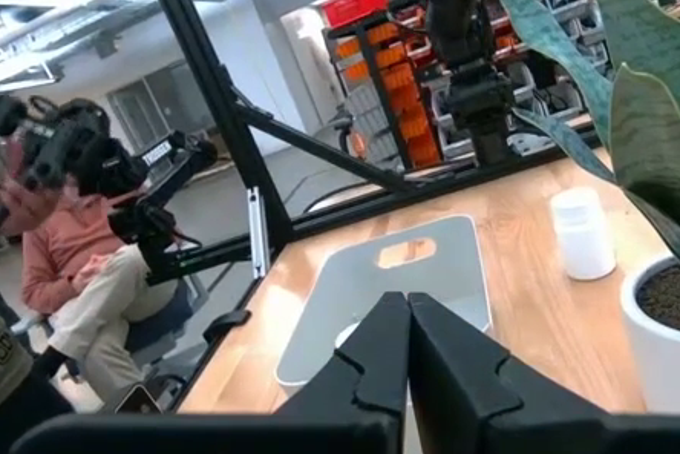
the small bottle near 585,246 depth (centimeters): 40.7
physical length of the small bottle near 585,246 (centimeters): 7.6
